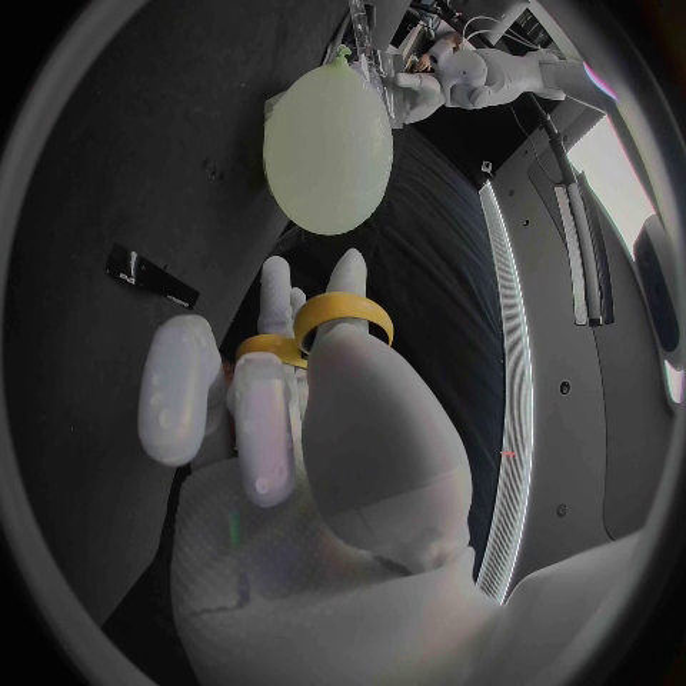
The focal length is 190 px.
**How much distance separates the camera from the surface at [493, 463]? Use cm.**
around 93.0 centimetres

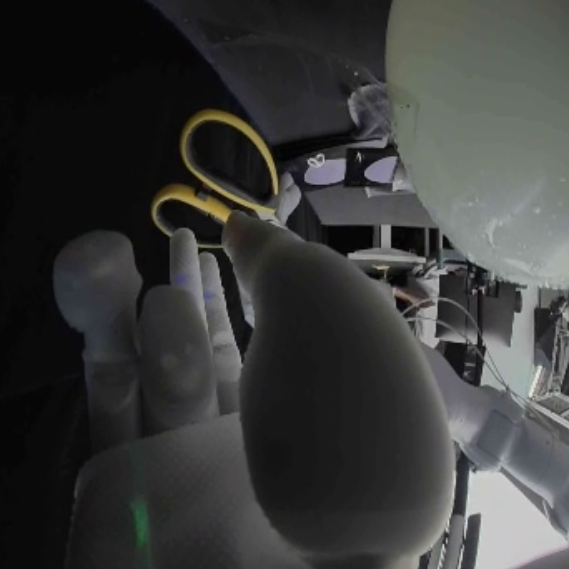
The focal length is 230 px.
**How much distance separates the camera from the surface at [69, 185]? Use cm.**
around 24.4 centimetres

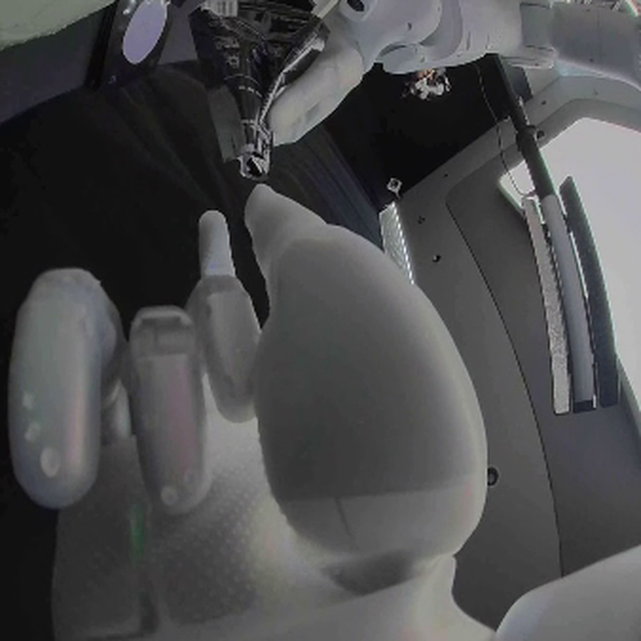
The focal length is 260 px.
**How much distance separates the camera from the surface at [368, 101]? Use cm.**
around 221.6 centimetres

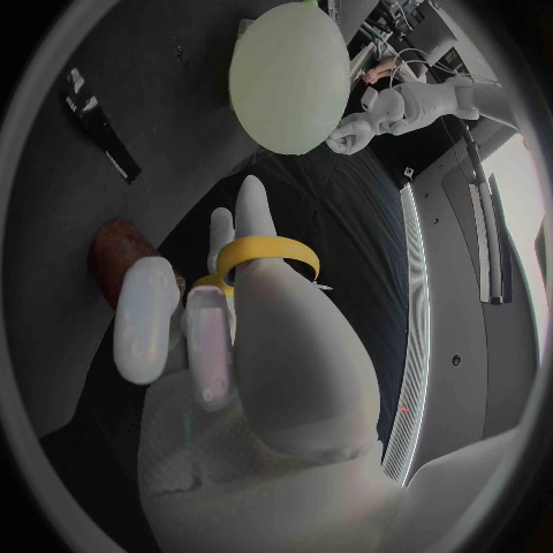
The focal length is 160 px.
**How much distance separates the camera from the surface at [385, 263]? Use cm.**
around 115.7 centimetres

